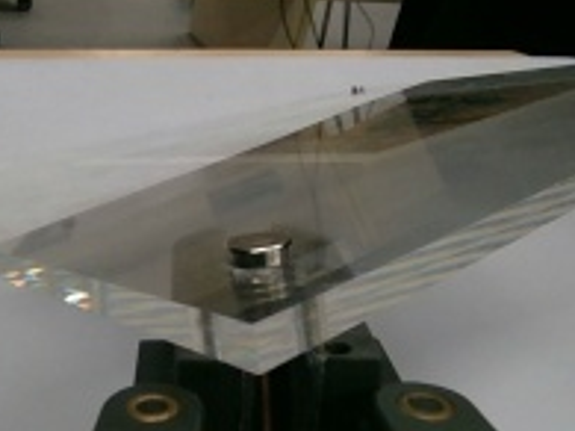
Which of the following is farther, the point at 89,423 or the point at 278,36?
the point at 278,36

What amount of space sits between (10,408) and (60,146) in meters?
0.17

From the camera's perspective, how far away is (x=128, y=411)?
6.9cm

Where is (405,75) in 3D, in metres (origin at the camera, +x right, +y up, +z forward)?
(0.094, 0.114, 0.558)

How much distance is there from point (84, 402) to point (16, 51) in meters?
0.29

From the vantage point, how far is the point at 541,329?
31.4cm

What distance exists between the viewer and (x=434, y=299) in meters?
0.31

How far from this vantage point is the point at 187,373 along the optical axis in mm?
79

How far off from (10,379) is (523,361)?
21.3cm

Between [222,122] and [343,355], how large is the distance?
1.103 ft

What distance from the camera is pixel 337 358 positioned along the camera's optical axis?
0.08 metres

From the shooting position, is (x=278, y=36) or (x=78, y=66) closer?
(x=78, y=66)

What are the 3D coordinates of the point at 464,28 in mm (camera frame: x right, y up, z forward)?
(360, 388, 1447)

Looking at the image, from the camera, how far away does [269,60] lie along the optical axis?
508 mm

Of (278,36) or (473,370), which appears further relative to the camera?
(278,36)

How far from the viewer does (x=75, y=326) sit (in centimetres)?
23.2

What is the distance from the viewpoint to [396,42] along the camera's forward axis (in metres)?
1.62
